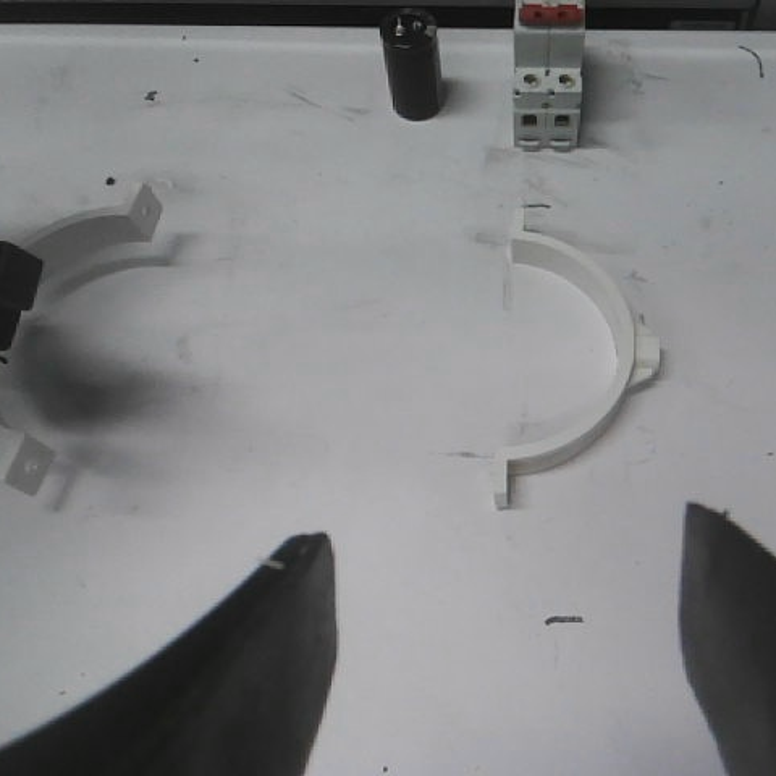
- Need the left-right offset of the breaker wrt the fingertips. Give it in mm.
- Right: 19 mm.
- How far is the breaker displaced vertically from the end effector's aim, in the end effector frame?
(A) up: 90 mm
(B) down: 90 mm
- (A) up: 90 mm
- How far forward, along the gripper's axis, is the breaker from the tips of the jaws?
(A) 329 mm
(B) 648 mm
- (A) 329 mm
